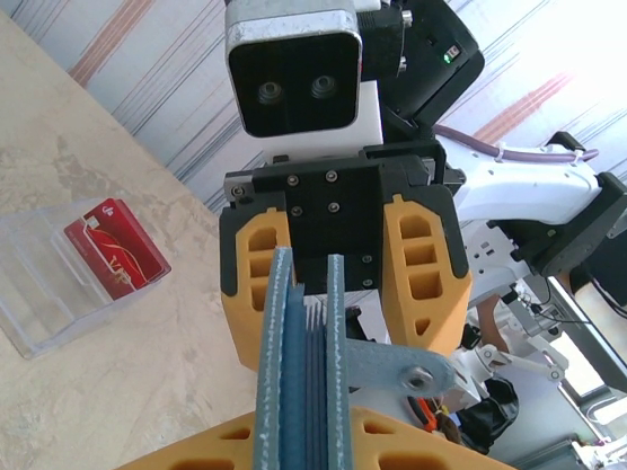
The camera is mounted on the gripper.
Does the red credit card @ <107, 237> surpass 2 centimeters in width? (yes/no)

Yes

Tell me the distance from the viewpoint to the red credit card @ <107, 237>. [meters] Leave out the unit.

0.409

